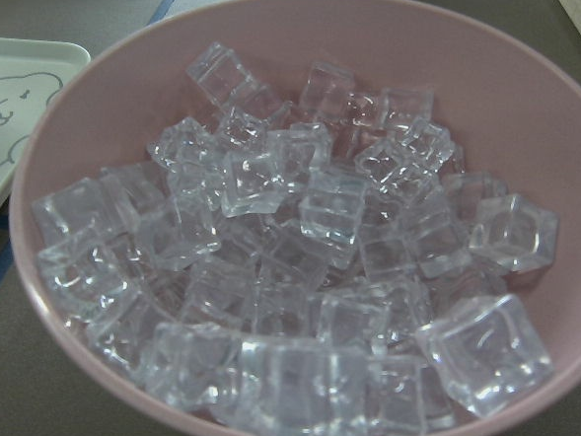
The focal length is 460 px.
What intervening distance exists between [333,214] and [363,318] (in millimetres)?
61

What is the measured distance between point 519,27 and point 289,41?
25.3 centimetres

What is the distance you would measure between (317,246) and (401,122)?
0.250 ft

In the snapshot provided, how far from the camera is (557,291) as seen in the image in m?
0.161

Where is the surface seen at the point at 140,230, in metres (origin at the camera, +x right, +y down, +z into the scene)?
(-0.053, 0.004, 0.163)

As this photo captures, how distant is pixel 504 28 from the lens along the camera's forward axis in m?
0.378

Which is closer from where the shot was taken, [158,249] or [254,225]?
[158,249]

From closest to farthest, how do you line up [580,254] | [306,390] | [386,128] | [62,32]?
[306,390] → [580,254] → [386,128] → [62,32]

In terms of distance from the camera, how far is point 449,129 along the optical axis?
0.224 metres

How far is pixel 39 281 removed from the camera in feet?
0.409

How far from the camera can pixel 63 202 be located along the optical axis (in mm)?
144

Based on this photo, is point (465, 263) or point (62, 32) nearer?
point (465, 263)

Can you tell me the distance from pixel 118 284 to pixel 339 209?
9.5 cm

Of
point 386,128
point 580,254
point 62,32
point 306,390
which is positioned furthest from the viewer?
point 62,32

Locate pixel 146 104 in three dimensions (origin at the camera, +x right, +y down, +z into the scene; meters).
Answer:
(-0.065, -0.051, 0.207)

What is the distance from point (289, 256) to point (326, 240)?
0.057 feet

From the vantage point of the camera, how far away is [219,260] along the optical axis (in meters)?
0.175

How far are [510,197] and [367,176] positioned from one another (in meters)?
0.062

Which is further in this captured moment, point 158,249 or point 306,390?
point 158,249

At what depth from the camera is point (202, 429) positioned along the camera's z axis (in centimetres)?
10.2

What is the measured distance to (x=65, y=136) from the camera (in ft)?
0.552

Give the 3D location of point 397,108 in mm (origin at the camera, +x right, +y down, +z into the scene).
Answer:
(52, -54, 225)

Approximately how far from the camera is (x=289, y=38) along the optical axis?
0.747ft
